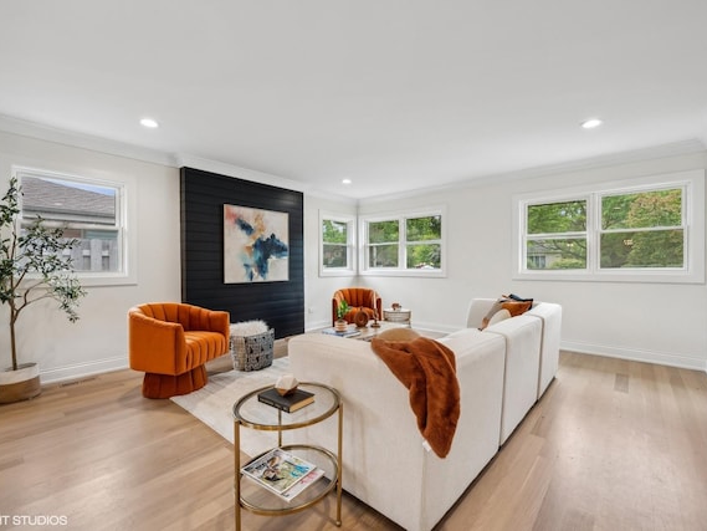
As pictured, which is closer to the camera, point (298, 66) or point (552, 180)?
point (298, 66)

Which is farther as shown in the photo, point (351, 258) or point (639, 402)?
point (351, 258)

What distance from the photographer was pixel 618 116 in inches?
115

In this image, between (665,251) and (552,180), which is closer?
(665,251)

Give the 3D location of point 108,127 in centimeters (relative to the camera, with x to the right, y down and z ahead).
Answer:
(-238, -135, 330)

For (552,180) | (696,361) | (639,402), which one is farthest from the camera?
(552,180)

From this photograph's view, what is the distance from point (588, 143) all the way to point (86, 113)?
4999mm

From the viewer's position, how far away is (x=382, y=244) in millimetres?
6552

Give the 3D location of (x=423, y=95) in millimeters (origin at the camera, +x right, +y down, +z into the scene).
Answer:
(556, -1353, 2614)

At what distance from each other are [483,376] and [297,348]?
99 cm

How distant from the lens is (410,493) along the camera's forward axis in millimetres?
1359

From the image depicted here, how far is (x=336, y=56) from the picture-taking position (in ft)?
7.05

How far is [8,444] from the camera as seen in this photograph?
222 cm

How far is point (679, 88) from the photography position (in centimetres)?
246

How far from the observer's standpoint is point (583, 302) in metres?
4.21

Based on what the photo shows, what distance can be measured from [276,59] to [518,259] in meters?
4.06

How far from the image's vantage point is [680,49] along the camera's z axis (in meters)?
2.00

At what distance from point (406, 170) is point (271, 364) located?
316 centimetres

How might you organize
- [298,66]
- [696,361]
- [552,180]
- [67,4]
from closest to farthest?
1. [67,4]
2. [298,66]
3. [696,361]
4. [552,180]

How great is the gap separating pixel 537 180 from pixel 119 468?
5.28m

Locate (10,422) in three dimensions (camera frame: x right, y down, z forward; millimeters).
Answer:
(-2545, 1165, 2533)

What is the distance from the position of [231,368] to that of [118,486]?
192 cm

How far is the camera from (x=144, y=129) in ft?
11.0
